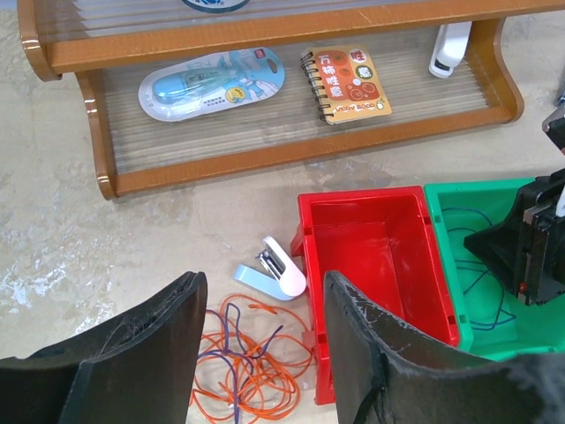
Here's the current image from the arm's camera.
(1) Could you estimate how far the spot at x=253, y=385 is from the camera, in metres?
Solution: 0.353 metres
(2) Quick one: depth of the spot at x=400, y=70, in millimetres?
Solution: 485 millimetres
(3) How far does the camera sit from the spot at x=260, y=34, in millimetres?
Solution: 291 millimetres
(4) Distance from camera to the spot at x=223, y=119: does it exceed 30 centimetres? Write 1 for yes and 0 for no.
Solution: 1
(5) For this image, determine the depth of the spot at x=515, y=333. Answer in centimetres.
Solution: 39.7 centimetres
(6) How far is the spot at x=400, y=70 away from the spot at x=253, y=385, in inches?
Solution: 16.1 inches
